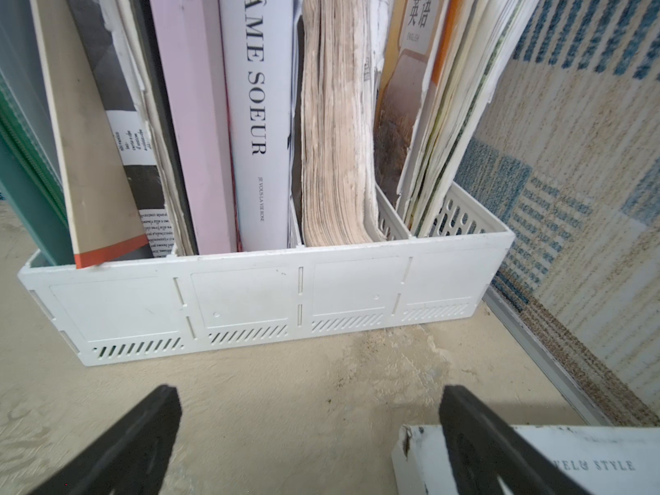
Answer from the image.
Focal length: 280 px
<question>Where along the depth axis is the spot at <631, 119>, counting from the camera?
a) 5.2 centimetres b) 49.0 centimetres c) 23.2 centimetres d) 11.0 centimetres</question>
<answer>c</answer>
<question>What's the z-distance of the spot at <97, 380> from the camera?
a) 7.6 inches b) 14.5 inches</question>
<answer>a</answer>
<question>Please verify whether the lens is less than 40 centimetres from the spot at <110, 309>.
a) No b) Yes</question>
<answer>b</answer>
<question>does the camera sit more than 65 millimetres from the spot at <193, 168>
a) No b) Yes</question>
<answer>b</answer>
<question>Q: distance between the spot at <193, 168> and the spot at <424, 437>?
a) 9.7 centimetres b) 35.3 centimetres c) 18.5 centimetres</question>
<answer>c</answer>
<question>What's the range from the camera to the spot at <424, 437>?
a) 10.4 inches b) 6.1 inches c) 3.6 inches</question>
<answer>b</answer>
